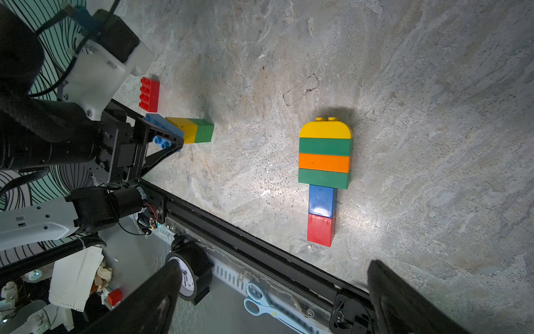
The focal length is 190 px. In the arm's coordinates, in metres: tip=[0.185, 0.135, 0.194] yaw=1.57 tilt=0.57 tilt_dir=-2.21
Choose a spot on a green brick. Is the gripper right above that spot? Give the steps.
Green brick: at (331, 146)
Going straight down, the gripper lands at: (332, 191)
Error right in the image ~ -0.003 m
Error up in the image ~ 0.053 m
Image right, in the arm's axes = (cos(yaw), sin(yaw)) = (cos(1.57), sin(1.57)) = (0.001, 1.000)
Image up, in the arm's axes = (-sin(yaw), cos(yaw)) = (-1.000, 0.001)
Move = error right * image right + error up * image up = -0.003 * (0.001, 1.000) + 0.053 * (-1.000, 0.001) = (-0.053, -0.003) m
Goal = tip + move = (0.185, 0.135) + (-0.053, -0.003) = (0.132, 0.132) m
Length of the move = sqrt((-0.053)**2 + (-0.003)**2) = 0.053 m
Lined up (within 0.02 m)? 0.053 >= 0.02, so no
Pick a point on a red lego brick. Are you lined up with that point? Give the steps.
Red lego brick: at (321, 225)
Going straight down, the gripper lands at: (332, 191)
Error right in the image ~ -0.012 m
Error up in the image ~ -0.045 m
Image right, in the arm's axes = (cos(yaw), sin(yaw)) = (cos(1.57), sin(1.57)) = (0.001, 1.000)
Image up, in the arm's axes = (-sin(yaw), cos(yaw)) = (-1.000, 0.001)
Move = error right * image right + error up * image up = -0.012 * (0.001, 1.000) + (-0.045) * (-1.000, 0.001) = (0.045, -0.012) m
Goal = tip + move = (0.185, 0.135) + (0.045, -0.012) = (0.230, 0.123) m
Length of the move = sqrt(0.045**2 + (-0.012)**2) = 0.047 m
Lined up (within 0.02 m)? 0.047 >= 0.02, so no
